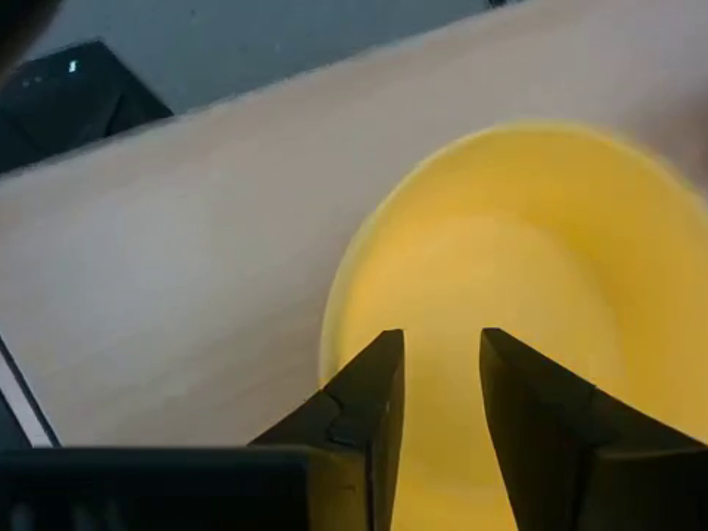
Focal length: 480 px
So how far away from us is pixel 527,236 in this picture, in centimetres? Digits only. 14.2
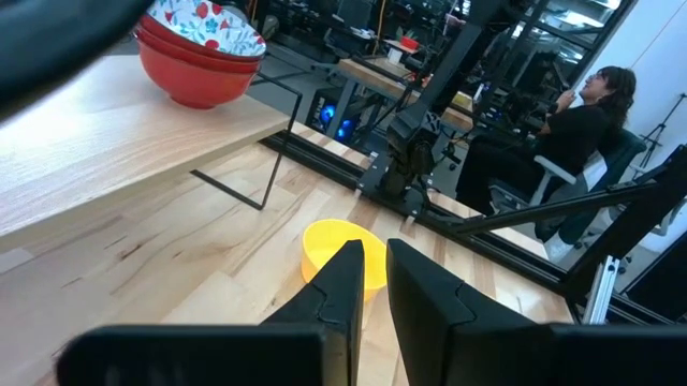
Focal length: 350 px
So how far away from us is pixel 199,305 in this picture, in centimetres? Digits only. 34.2
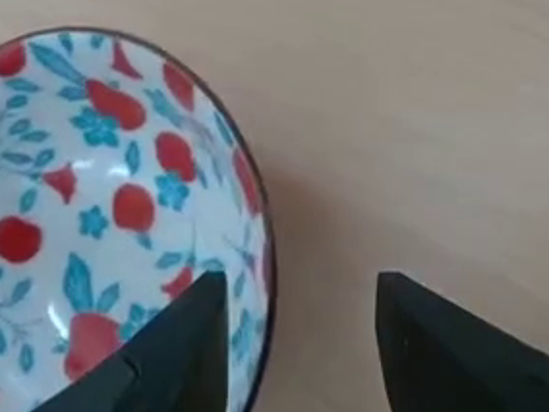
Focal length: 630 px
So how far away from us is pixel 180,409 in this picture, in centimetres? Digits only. 6.6
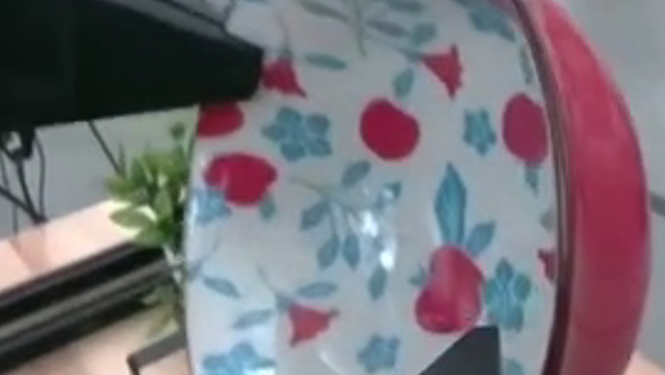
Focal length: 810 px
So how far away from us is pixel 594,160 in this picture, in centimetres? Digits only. 10.3
